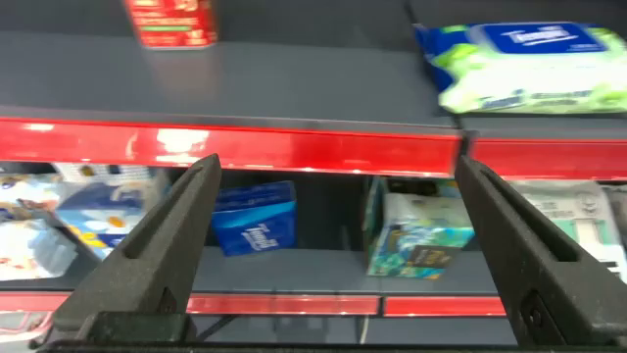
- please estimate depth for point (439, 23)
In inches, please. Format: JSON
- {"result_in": 17.0}
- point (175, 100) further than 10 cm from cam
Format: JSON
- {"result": true}
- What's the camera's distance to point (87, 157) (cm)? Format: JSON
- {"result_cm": 29.4}
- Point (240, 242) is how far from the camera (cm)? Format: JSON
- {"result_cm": 62.6}
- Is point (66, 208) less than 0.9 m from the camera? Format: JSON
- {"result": true}
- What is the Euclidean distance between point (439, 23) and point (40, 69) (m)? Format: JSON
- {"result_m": 0.478}
